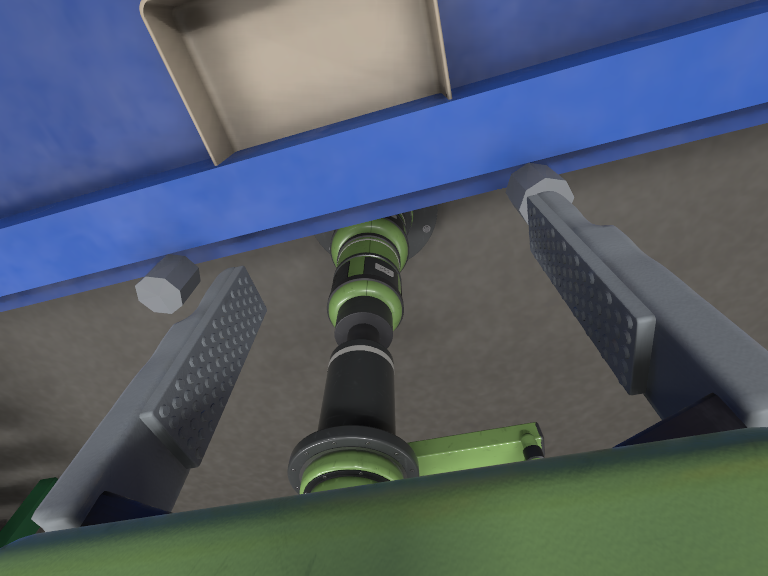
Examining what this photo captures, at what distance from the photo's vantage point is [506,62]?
0.327 m

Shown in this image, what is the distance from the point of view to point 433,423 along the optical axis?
188.4 cm

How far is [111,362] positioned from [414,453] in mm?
1690

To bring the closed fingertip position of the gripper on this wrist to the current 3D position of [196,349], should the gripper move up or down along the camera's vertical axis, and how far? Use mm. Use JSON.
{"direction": "down", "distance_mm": 28}

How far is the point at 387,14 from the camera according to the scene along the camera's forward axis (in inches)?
12.06

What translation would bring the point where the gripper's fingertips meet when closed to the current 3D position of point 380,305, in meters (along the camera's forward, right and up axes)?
(0.598, -0.007, -0.045)

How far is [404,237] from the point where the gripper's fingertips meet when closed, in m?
0.866

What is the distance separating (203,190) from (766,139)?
1.593m

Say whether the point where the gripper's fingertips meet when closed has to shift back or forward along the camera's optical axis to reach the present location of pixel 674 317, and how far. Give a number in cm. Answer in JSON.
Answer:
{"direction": "back", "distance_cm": 7.5}

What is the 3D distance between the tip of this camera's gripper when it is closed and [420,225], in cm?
115.1

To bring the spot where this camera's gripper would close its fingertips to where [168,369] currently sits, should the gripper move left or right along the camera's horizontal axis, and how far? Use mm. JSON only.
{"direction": "left", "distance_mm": 57}

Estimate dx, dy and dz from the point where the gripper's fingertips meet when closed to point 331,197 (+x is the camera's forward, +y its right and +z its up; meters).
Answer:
(0.183, -0.045, 0.065)

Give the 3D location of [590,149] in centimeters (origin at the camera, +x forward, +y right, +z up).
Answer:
(36.5, 19.4, 13.0)

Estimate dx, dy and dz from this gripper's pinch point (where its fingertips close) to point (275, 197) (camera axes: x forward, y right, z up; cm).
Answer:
(18.3, -9.2, 6.5)

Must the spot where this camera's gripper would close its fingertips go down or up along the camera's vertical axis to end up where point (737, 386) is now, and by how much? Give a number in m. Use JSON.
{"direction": "down", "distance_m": 0.026}

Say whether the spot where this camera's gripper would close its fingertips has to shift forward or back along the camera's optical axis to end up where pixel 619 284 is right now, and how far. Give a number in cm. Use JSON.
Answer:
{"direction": "back", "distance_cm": 6.2}

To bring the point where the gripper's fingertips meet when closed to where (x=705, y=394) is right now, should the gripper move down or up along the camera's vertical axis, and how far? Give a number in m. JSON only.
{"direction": "down", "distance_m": 0.029}

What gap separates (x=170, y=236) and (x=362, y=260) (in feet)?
1.657

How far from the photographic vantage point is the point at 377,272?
79.3 cm

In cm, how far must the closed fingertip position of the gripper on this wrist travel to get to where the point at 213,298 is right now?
6.1
